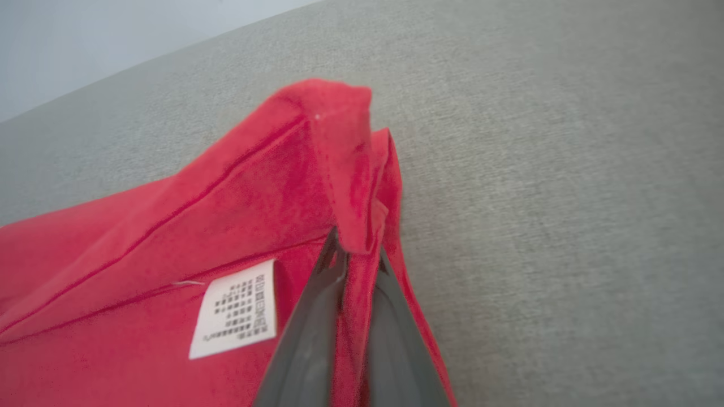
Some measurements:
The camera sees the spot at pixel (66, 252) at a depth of 5.3 inches.
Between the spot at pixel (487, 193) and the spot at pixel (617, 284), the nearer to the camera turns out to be the spot at pixel (617, 284).
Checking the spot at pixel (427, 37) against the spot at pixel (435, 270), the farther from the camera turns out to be the spot at pixel (427, 37).
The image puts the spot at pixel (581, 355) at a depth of 3.1 inches.
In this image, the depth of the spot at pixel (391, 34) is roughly 7.3 inches.
